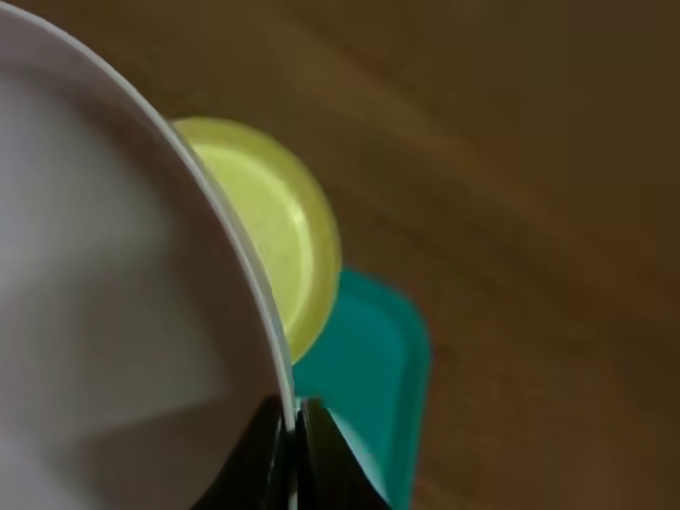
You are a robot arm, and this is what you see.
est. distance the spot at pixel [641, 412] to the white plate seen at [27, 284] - 63 centimetres.
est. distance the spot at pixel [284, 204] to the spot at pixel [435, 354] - 19 centimetres.
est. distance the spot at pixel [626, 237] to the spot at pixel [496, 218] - 20 centimetres.
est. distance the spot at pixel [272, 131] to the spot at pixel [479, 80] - 25 centimetres.
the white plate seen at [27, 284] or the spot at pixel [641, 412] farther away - The spot at pixel [641, 412].
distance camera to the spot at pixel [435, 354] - 41 centimetres.
